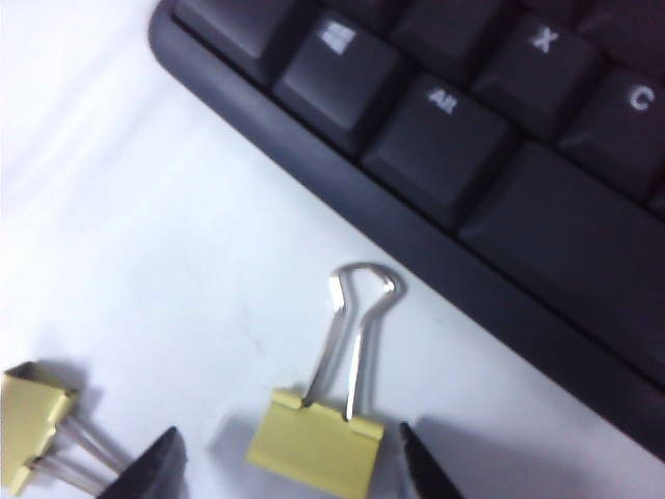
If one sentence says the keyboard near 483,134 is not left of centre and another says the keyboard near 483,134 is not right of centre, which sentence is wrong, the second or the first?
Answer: the second
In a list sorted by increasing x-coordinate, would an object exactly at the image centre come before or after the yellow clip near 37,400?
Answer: after
